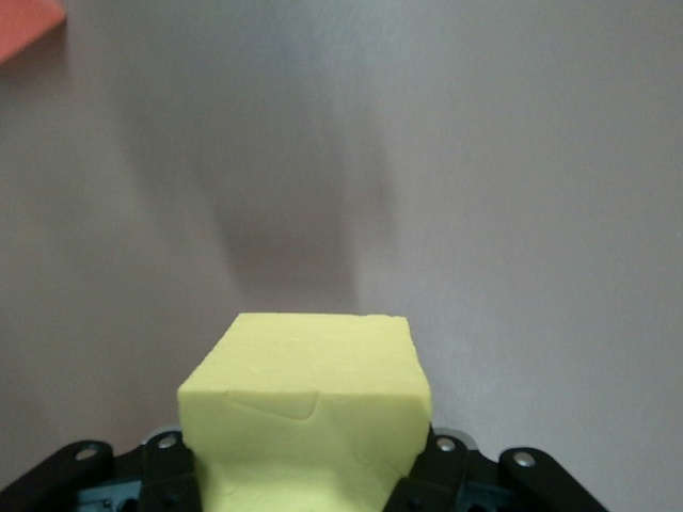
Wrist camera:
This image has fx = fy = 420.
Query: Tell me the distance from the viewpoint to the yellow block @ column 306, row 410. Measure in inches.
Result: Maybe 4.1 in.
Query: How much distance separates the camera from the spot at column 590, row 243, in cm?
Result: Roughly 23.9 cm from the viewpoint.
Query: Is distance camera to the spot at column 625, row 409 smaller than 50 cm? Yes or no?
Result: yes
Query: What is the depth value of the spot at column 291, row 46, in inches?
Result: 8.9 in or so.
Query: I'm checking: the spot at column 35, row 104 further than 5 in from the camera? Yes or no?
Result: yes
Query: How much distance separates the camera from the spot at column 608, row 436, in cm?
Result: 26.0 cm.
